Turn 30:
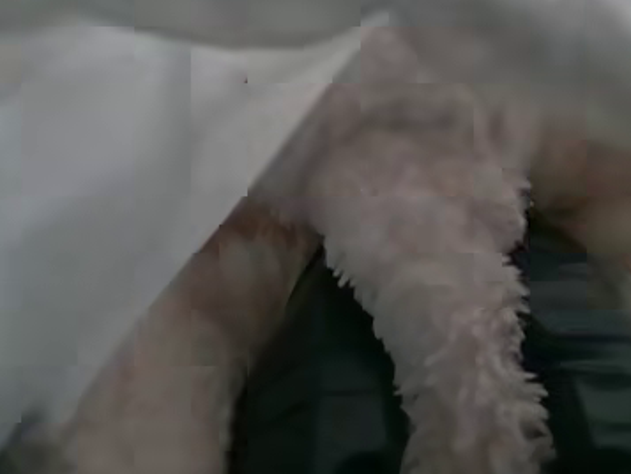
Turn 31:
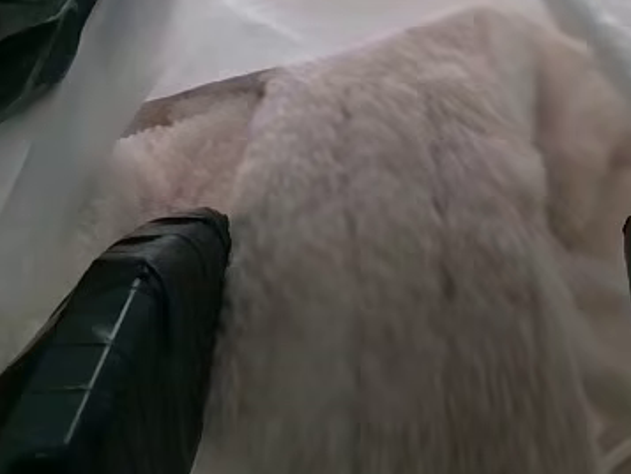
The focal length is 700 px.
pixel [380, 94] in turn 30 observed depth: 7.1 cm
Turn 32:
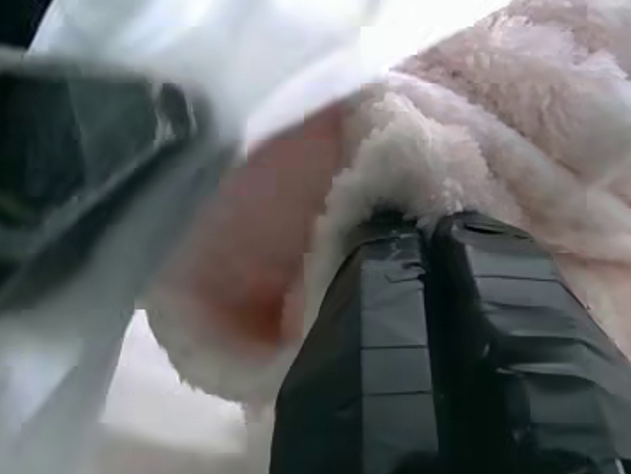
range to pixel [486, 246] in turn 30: 6.2 cm
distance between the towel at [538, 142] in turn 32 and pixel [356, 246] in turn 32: 3.5 cm
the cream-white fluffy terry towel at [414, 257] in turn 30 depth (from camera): 6.0 cm
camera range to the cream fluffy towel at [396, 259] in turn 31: 8.7 cm
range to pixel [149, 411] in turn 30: 6.6 cm
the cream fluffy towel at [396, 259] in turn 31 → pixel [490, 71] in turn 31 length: 3.3 cm
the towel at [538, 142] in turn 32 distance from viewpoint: 10.0 cm
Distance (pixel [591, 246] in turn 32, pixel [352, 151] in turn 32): 3.9 cm
